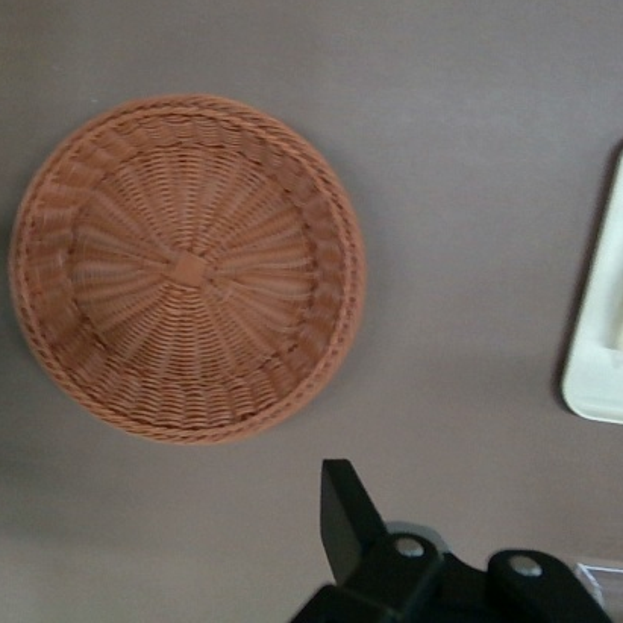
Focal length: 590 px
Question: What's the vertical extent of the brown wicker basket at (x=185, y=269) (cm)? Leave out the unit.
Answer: 5.7

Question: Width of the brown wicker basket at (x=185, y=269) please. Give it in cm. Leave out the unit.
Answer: 29.2

